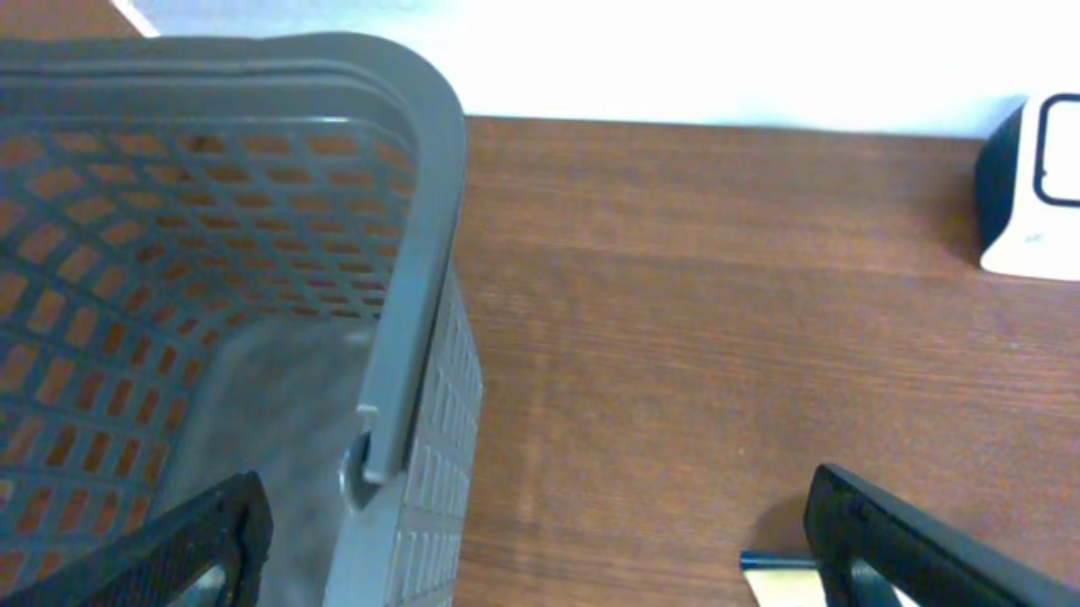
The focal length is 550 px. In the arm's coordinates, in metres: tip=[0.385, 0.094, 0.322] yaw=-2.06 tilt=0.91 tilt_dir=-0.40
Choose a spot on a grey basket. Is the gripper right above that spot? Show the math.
Grey basket: pixel (233, 169)
Spot straight below the gripper: (592, 550)
Offset right in the image ≈ -0.202 m
Offset up in the image ≈ 0.204 m
Image right, in the arm's axes = (cos(yaw), sin(yaw)) = (cos(-2.06), sin(-2.06)) = (-0.470, -0.883)
Image up, in the arm's axes = (-sin(yaw), cos(yaw)) = (0.883, -0.470)
Move = offset right × image right + offset up × image up = -0.202 × (-0.470, -0.883) + 0.204 × (0.883, -0.470) = (0.275, 0.082) m
Target = tip + move = (0.385, 0.094) + (0.275, 0.082) = (0.660, 0.176) m
Distance to move = √(0.275² + 0.082²) = 0.287 m
Lined up (within 0.02 m)? 0.287 ≥ 0.02, so no
